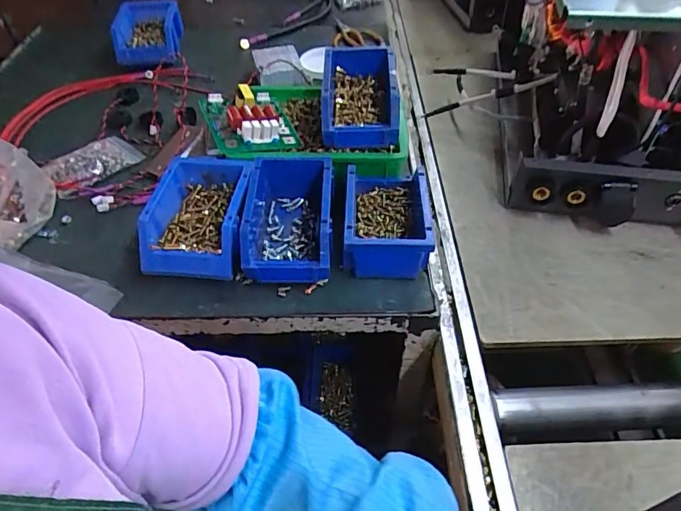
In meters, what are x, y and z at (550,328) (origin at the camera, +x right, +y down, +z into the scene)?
(0.249, 0.087, 0.539)

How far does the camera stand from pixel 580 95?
0.636 meters

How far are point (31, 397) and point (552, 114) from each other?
758 millimetres

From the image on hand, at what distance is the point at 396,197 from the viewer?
62.4cm

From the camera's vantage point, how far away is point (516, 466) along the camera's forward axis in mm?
441

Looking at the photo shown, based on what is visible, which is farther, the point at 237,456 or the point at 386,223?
the point at 386,223

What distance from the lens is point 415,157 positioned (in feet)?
2.551

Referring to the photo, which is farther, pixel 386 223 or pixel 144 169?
pixel 144 169

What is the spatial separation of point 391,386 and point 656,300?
1.668 feet

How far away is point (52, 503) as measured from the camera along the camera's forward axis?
0.186 meters

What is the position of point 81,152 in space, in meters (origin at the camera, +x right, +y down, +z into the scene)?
(-0.379, -0.151, 0.689)

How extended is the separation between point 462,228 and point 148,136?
516 mm

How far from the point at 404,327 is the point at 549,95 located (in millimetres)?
467

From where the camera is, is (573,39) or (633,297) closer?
(633,297)

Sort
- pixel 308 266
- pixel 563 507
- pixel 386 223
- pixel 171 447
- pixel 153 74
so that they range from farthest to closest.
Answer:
1. pixel 153 74
2. pixel 386 223
3. pixel 308 266
4. pixel 563 507
5. pixel 171 447

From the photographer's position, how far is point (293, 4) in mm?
1201

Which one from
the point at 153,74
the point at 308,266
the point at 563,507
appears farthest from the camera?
the point at 153,74

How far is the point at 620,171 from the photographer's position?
0.580m

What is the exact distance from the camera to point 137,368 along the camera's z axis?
0.255 metres

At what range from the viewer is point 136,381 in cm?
25.0

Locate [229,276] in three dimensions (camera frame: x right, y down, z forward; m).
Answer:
(-0.129, 0.024, 0.547)

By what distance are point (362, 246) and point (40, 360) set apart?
0.355 metres

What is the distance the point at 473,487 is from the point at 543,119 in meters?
0.577
